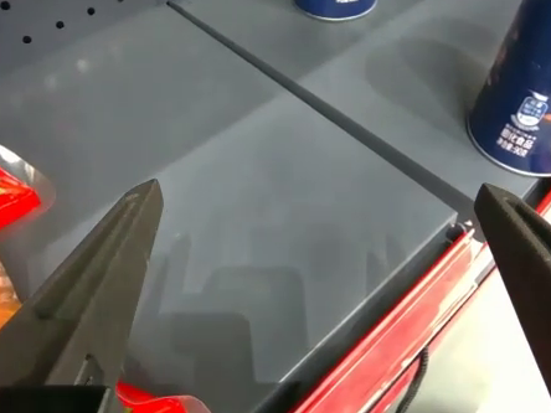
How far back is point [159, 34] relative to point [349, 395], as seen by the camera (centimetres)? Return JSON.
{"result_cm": 13.5}
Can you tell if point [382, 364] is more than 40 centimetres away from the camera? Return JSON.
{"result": false}
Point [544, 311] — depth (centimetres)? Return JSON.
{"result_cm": 9.2}
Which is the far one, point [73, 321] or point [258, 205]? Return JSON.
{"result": "point [258, 205]"}
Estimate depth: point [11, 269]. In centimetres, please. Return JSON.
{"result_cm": 20.8}
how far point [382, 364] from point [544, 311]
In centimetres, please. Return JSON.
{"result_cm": 11.2}
